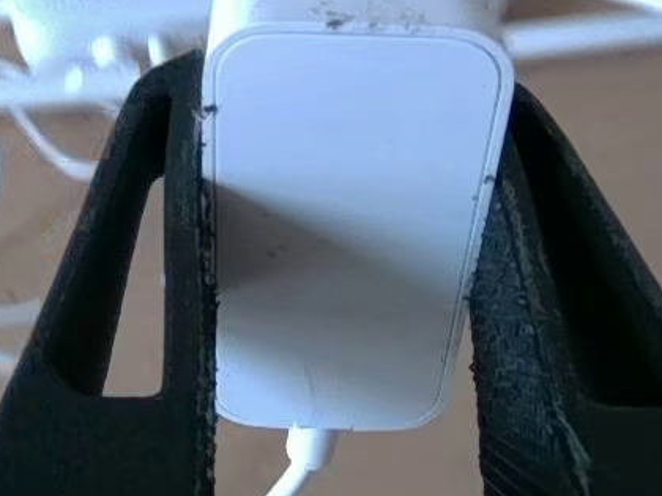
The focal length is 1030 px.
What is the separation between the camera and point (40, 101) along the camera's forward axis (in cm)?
34.8

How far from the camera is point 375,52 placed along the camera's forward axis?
88mm

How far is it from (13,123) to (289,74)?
0.282 meters

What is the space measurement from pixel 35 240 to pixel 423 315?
0.783 ft

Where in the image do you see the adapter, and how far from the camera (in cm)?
[355,188], 9.7 cm

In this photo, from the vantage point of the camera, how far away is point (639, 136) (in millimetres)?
365

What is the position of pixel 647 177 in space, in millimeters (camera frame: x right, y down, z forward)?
(105, -25, 356)

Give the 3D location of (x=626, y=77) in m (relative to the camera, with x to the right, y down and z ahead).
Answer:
(0.105, -0.062, 0.378)

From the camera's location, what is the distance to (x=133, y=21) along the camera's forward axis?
0.355 m

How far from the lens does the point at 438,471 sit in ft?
0.966

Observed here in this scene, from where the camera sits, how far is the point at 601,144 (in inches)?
14.29

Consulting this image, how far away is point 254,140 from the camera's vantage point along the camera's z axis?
0.306 feet

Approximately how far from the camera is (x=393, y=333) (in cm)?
11.1
